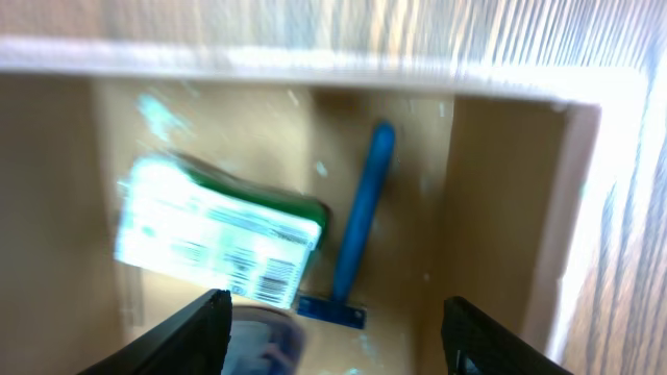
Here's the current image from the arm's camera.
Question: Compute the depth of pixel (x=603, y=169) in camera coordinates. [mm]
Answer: 175

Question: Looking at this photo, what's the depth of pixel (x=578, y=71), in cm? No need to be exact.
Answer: 16

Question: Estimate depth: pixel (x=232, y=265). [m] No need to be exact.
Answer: 0.16

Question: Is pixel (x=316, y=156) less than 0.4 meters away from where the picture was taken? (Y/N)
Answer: Y

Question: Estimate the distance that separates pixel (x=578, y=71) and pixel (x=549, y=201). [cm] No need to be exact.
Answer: 11

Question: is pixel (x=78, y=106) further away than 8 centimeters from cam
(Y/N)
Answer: Y

